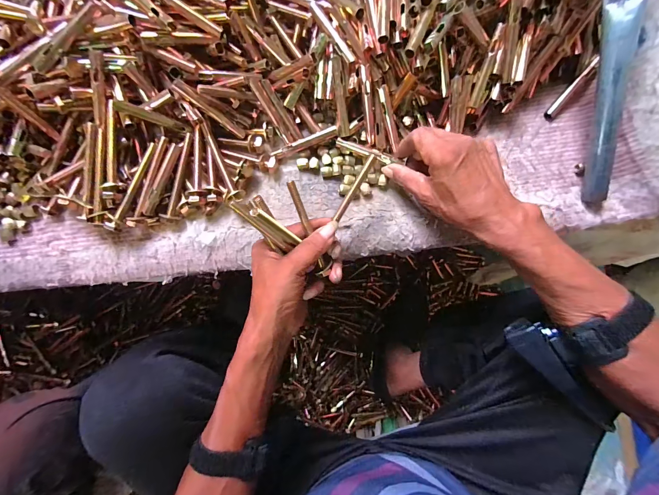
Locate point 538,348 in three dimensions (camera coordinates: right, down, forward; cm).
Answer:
(20.7, 9.9, 29.9)

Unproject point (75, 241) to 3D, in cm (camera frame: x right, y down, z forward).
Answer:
(-29.4, -0.7, 35.0)

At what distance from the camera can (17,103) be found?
0.994ft

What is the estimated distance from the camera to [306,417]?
760mm

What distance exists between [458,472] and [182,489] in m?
0.33

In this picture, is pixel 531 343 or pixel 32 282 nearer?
pixel 531 343

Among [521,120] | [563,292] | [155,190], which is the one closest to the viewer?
[563,292]

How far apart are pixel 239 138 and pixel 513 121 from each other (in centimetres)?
34.7

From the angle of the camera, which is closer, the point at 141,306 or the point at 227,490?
the point at 227,490

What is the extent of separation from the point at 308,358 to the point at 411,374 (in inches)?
10.34

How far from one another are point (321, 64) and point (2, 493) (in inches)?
22.57

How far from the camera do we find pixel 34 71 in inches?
11.67

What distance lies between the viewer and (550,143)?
15.14 inches

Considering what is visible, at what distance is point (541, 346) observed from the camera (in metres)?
0.30

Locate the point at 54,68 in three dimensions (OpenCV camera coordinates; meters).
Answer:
(-0.272, -0.177, 0.299)

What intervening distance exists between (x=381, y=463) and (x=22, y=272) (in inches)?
18.76

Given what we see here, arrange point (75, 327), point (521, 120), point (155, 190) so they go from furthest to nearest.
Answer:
point (75, 327) > point (521, 120) > point (155, 190)

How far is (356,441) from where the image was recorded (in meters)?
0.44

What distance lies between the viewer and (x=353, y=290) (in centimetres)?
70.5

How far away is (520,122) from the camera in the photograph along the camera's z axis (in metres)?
0.39

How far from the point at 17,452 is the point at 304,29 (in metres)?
0.57

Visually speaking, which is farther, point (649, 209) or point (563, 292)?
point (649, 209)

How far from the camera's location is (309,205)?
36.8 cm
